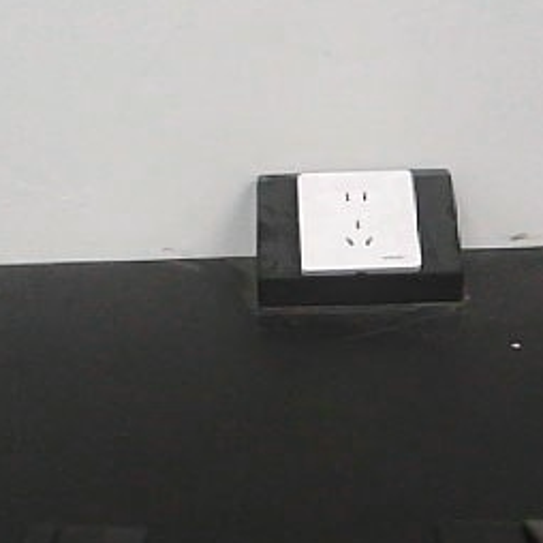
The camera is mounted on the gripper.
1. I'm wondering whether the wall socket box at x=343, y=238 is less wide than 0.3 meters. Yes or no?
yes
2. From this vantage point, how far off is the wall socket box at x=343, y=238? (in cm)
I'd say 76.4 centimeters.
